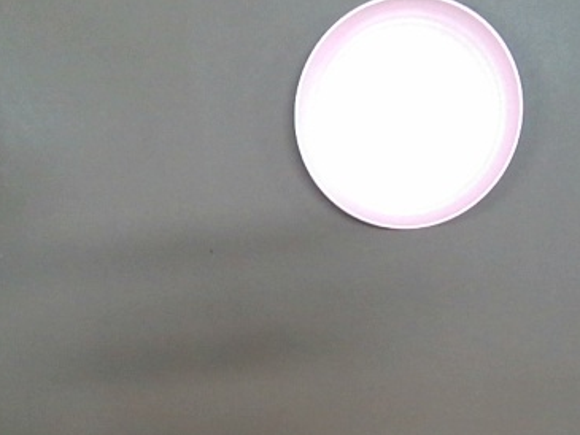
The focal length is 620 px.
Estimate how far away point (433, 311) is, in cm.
59.9
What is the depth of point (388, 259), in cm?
58.8
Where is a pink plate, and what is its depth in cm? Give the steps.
Position in the image: (407, 108)
Edges: (294, 111), (522, 111)
Span in the image = 522 - 294 = 228 px
Physical span ≈ 19.8 cm
Depth = focal length * physical span / span in the image = 620 * 19.8 / 228 = 53.8 cm
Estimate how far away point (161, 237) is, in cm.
59.7
